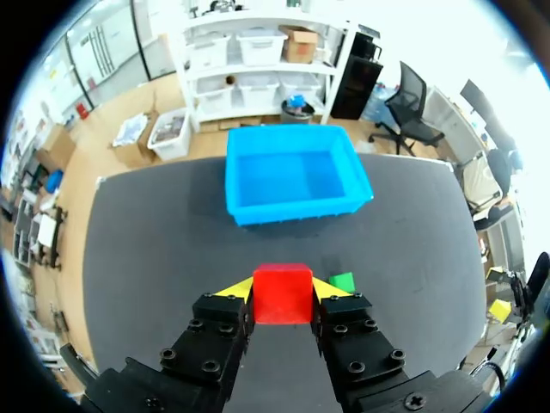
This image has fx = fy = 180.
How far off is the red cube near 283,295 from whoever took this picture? Roughly 0.091 metres.
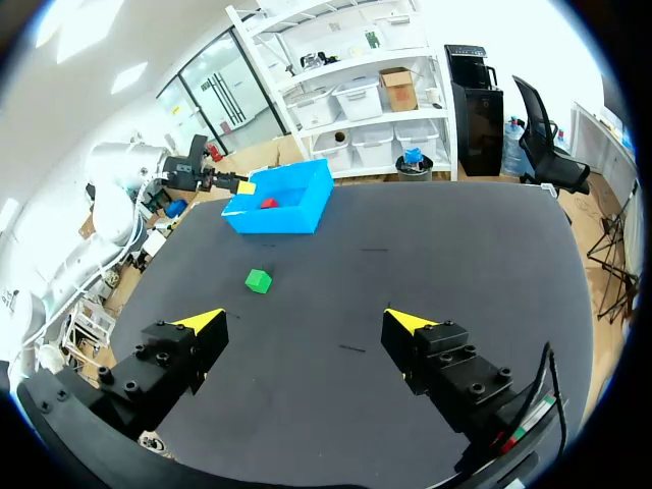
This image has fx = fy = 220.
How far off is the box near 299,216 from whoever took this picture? Roughly 0.389 metres.
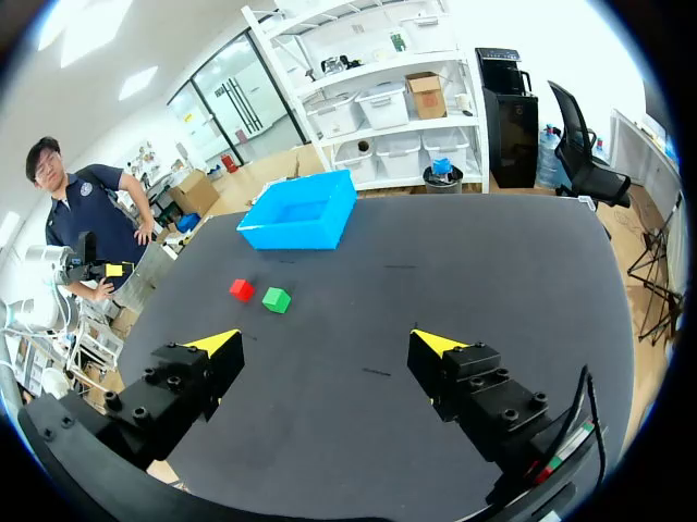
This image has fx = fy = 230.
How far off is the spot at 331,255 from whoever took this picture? Roughly 0.413 metres.
